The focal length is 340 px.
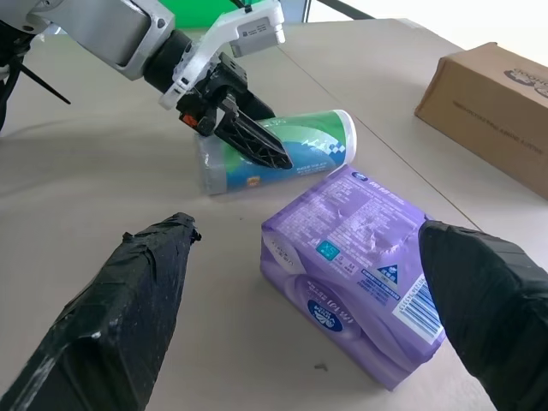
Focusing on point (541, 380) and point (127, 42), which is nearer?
point (541, 380)

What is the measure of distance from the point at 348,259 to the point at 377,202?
0.053 meters

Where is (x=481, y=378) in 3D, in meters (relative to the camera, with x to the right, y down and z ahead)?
(0.045, 0.037, 0.070)

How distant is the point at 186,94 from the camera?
242mm

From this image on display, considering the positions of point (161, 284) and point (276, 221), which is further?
point (276, 221)

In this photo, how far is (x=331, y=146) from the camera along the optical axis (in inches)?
11.86

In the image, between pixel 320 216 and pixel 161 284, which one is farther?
pixel 320 216

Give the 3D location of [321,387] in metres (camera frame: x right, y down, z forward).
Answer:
(0.030, 0.104, 0.191)

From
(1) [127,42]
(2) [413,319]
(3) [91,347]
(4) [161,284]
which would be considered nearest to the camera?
(3) [91,347]

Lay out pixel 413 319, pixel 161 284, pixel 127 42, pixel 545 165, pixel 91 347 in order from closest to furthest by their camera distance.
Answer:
pixel 91 347, pixel 161 284, pixel 413 319, pixel 127 42, pixel 545 165

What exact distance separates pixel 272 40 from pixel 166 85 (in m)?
0.084

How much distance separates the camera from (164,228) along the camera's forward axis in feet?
0.293

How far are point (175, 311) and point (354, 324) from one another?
125mm

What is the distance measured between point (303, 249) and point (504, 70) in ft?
1.101

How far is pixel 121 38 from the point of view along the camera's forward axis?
0.723 feet

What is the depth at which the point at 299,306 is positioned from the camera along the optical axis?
21.7 centimetres

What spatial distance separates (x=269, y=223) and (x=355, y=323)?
2.83 inches

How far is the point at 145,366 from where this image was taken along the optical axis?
67mm

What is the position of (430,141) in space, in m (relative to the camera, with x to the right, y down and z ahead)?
(0.184, -0.073, 0.382)

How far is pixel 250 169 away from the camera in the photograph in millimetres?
275

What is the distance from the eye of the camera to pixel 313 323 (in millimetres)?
215

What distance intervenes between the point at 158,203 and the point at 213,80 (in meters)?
0.104

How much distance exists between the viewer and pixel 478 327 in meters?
0.069
